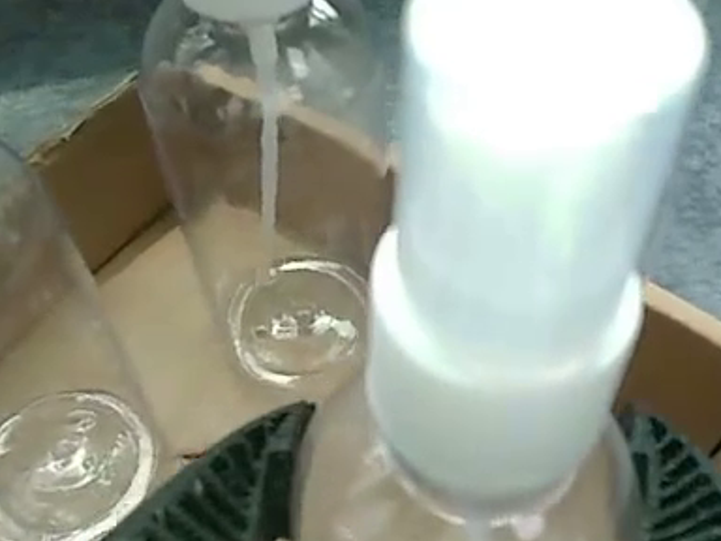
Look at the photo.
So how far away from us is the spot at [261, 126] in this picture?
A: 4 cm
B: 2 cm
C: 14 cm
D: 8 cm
C
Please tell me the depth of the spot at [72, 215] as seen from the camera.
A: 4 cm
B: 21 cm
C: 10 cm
B
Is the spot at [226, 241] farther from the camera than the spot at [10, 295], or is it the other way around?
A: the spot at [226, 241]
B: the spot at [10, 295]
A
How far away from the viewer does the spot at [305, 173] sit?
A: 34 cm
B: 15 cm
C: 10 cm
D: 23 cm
B
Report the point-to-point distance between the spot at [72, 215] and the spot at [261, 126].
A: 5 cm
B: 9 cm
B
